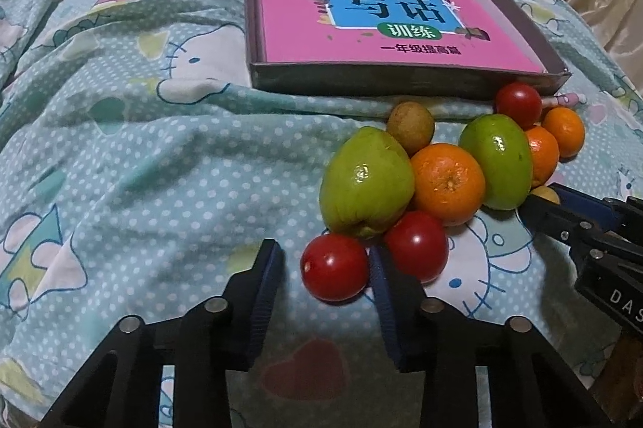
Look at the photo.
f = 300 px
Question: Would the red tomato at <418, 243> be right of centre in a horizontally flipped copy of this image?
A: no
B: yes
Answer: A

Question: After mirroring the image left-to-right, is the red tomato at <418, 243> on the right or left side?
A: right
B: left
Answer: B

